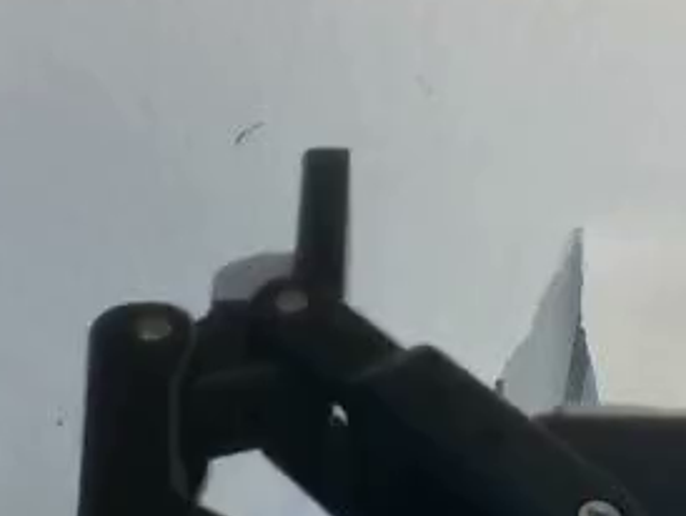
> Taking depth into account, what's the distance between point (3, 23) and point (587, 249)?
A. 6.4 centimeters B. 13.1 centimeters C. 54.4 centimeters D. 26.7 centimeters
D
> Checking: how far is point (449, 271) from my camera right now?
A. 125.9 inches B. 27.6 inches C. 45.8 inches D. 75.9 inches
B
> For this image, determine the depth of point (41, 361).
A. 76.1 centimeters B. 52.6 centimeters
A
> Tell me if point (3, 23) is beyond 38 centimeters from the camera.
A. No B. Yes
B
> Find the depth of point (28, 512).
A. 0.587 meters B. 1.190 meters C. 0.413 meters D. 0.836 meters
D
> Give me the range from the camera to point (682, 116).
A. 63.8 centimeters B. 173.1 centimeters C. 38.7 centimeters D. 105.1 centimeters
A
